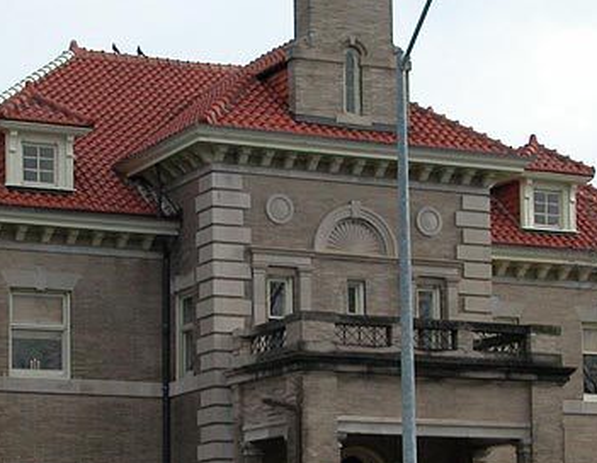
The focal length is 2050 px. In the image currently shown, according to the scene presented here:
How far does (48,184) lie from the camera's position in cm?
4165

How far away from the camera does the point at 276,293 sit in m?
41.3

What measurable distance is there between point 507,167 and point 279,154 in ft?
17.2

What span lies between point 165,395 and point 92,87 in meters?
7.74

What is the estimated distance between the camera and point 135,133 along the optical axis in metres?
44.5

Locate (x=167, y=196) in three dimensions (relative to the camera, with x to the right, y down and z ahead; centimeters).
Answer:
(-271, -72, 4253)

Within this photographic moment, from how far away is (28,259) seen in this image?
1624 inches

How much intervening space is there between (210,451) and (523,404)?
20.2 feet

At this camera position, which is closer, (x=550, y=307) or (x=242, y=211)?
(x=242, y=211)

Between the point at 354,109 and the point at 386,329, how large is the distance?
5550mm

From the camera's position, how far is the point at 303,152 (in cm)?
4091

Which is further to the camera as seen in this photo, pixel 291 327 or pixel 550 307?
pixel 550 307

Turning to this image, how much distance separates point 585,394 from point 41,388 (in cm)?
1416

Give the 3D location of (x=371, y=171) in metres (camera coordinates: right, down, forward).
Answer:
(1.49, -1.23, 42.06)

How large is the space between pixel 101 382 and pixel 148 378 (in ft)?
3.51

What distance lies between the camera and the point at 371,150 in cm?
4157

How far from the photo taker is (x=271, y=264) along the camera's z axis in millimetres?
40969

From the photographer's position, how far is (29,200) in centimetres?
4099

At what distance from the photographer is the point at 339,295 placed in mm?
41379
